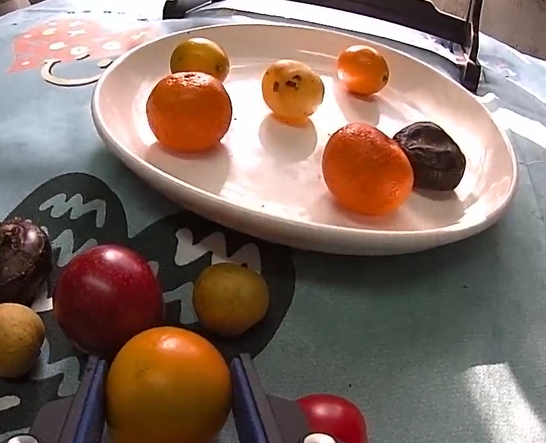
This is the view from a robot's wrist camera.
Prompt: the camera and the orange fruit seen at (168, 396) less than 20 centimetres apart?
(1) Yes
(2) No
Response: 1

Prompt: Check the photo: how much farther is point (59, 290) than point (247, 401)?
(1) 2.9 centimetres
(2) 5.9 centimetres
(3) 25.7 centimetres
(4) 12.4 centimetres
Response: 1

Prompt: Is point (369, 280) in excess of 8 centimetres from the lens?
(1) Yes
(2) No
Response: 1

